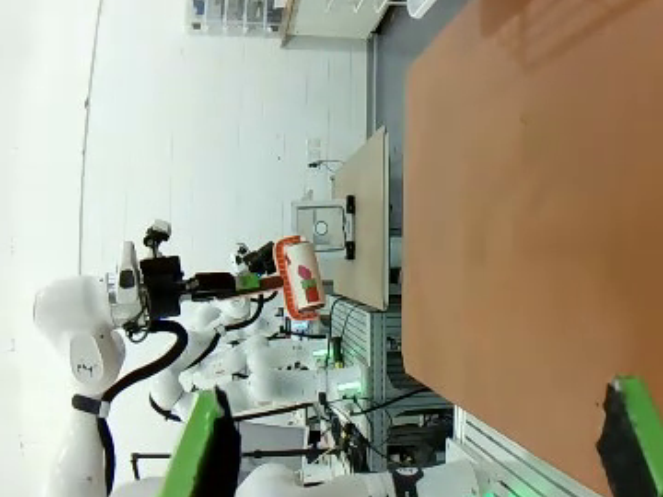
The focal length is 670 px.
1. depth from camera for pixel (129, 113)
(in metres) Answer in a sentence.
Pixel (129, 113) lies at roughly 3.29 m from the camera.
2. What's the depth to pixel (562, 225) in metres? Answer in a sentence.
From the look of it, pixel (562, 225) is 0.69 m from the camera.
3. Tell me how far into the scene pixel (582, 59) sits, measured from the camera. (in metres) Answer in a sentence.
Pixel (582, 59) is at a depth of 0.63 m.
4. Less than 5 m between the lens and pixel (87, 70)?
Yes.
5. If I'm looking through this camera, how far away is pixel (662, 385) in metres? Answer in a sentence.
The camera is separated from pixel (662, 385) by 0.49 m.
